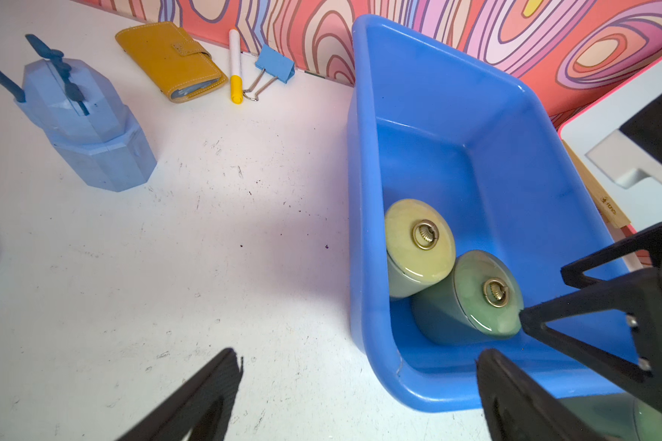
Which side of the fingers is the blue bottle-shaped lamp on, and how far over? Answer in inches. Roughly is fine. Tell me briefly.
From here, 8 inches to the left.
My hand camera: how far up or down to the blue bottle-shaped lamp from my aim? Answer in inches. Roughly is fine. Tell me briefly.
Around 3 inches up, I think.
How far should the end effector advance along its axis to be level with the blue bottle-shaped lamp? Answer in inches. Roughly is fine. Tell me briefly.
5 inches more.
